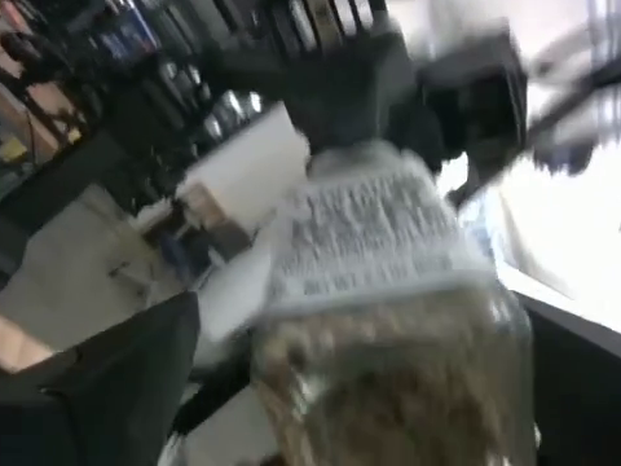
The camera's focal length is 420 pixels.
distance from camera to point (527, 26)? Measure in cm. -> 228.8
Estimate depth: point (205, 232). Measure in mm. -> 4041
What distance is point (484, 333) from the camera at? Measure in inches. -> 2.9
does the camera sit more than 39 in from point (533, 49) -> yes
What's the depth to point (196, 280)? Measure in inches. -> 146.7
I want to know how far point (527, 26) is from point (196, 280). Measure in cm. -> 306.1
